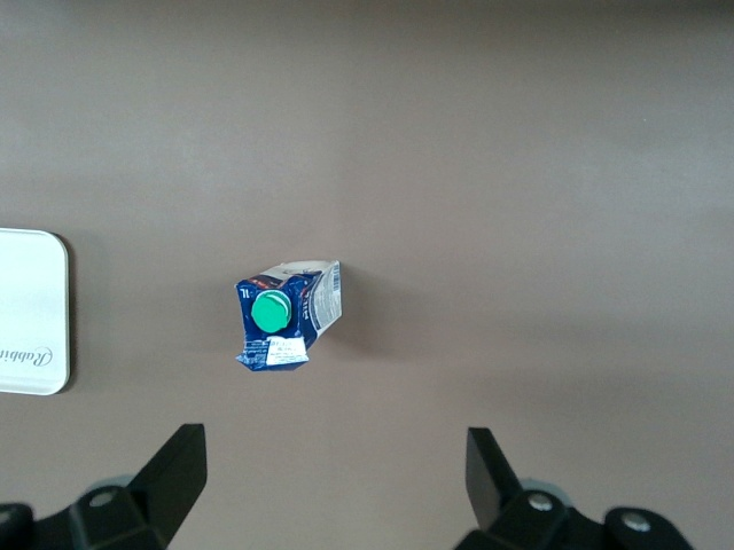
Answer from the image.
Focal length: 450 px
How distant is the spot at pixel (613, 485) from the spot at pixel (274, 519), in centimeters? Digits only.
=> 44.7
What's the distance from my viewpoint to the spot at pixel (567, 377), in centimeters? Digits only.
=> 55.2
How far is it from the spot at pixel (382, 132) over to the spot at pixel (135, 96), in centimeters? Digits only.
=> 31.0
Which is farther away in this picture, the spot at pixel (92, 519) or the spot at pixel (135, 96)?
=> spot at pixel (135, 96)
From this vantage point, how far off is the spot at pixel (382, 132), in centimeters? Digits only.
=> 53.3
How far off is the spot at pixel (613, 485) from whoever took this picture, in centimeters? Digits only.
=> 56.3
